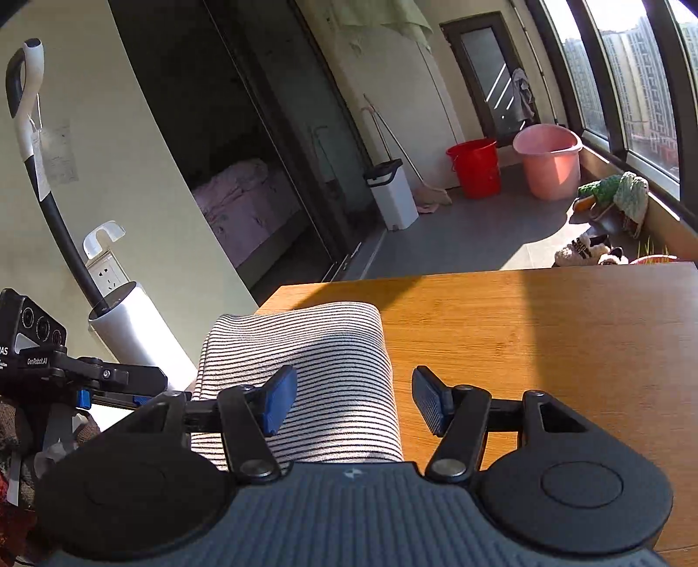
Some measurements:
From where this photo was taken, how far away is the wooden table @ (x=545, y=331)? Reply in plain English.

Looking through the camera, the wooden table @ (x=545, y=331) is about 24.1 cm away.

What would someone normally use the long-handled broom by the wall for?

Sweeping the floor

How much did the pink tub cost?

I can't tell its price from a photo.

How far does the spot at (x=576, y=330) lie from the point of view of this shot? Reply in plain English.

Relative to the camera, the spot at (x=576, y=330) sits at a depth of 22.4 cm.

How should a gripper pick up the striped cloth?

Pinch a fold gently and lift slowly

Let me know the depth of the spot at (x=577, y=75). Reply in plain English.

Measured from the camera, the spot at (x=577, y=75) is 129.2 cm away.

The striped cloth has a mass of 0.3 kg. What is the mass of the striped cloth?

0.3 kg

